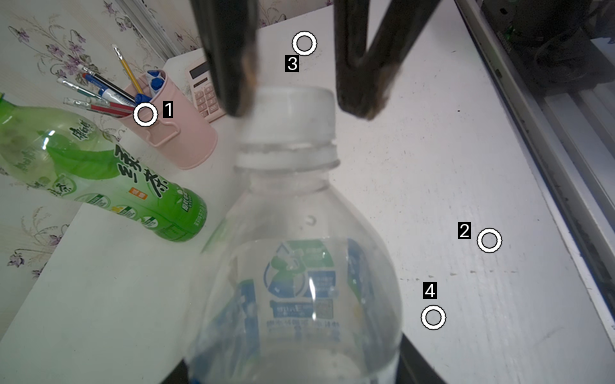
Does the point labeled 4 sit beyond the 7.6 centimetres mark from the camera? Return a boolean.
True
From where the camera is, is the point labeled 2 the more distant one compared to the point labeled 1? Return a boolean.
False
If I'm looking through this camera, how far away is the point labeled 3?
44.8 centimetres
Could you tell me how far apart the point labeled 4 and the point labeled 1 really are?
38.6 centimetres
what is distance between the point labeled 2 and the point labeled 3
44.6 centimetres
